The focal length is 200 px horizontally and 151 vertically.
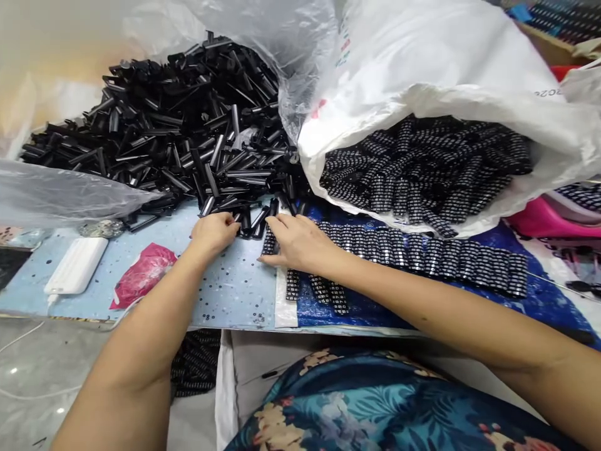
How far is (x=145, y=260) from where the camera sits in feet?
0.986

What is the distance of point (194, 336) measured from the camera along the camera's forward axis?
2.212 ft

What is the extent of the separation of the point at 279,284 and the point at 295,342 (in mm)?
159

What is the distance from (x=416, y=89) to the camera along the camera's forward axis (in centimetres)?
29.4

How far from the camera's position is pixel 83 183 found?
286mm

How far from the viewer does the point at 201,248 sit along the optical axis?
283 mm

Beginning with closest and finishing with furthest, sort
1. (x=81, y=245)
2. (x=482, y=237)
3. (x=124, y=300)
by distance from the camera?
(x=124, y=300) < (x=81, y=245) < (x=482, y=237)

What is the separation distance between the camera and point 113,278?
1.065 ft

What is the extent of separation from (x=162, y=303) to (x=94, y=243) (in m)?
0.308

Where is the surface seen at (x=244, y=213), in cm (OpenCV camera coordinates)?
(-12.5, -3.5, 41.8)

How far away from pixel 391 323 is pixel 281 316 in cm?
16.8

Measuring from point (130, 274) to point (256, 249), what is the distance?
23.6cm

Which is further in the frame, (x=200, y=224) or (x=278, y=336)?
(x=278, y=336)

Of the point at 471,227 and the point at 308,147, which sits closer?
the point at 308,147

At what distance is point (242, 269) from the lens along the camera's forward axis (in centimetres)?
36.1

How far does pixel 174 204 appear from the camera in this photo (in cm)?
39.5

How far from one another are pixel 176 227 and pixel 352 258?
1.197 ft

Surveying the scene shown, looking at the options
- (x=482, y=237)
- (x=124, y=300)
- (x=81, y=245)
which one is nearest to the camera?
(x=124, y=300)

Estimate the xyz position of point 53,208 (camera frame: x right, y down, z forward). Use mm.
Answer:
(-509, -47, 303)

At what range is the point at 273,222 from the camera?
0.329 metres

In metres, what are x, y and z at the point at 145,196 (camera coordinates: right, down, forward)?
(-0.347, -0.086, 0.375)

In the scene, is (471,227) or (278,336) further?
(471,227)

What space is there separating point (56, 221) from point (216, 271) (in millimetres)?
379
